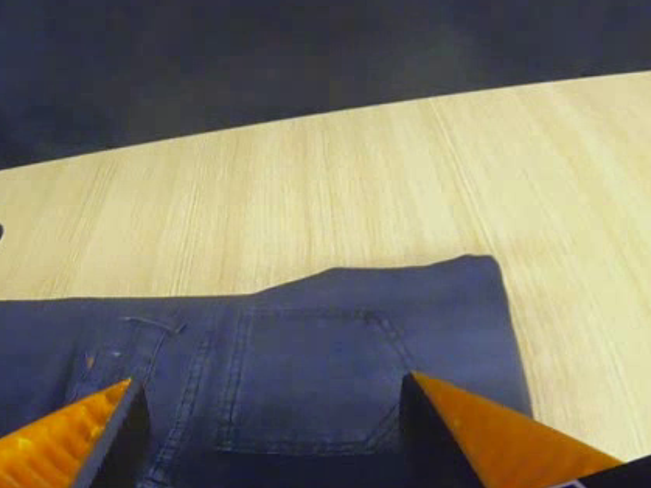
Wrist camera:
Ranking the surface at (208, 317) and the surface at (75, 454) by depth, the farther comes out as the surface at (208, 317).
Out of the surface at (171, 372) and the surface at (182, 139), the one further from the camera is the surface at (182, 139).
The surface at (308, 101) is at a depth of 21.6 in.
